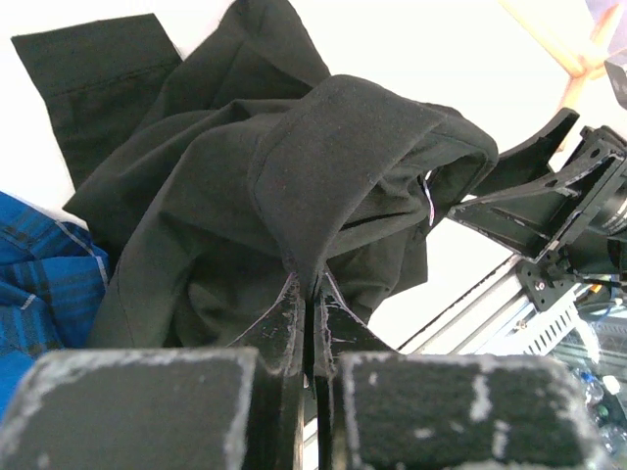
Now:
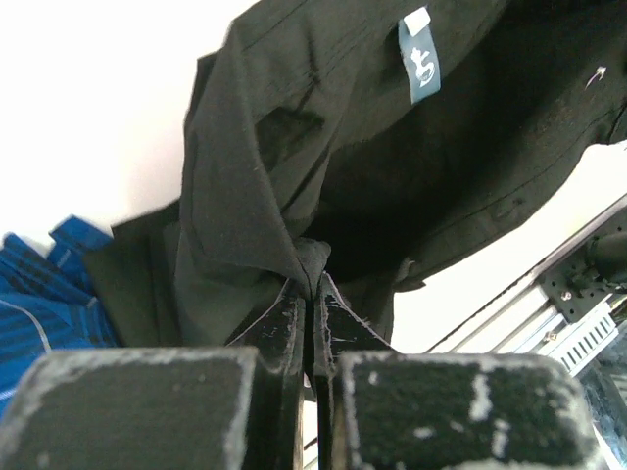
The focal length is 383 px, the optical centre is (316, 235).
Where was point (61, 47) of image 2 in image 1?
out of view
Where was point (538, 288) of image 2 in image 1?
[514, 277]
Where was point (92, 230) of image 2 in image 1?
[27, 210]
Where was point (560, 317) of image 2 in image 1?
[531, 306]
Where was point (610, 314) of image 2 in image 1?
[574, 303]
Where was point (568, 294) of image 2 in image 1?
[542, 284]
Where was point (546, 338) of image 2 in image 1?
[516, 326]
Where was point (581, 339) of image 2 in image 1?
[547, 327]
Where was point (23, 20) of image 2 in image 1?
out of view
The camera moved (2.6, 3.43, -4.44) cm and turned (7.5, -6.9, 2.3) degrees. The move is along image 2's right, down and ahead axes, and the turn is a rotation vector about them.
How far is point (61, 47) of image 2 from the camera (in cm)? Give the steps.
In image 1: out of view, so can't triangulate
Depth ≈ 40.8 cm
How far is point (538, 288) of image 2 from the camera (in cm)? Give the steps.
In image 1: (514, 277)
Lens distortion: small
Corrected for the turn = (514, 277) rotated by (-7.5, 6.9, -2.3) degrees = (585, 324)
Disparity in x = 585 - 538 = 47 px
Pixels from centre = 585 - 316 = 269 px
Depth = (focal length × move right - pixels from centre × move ahead) / disparity = (383 × 2.6 - 269 × (-4.44)) / 47 = (995.8 - (-1194.36)) / 47 = 2190.16 / 47 = 46.6 cm
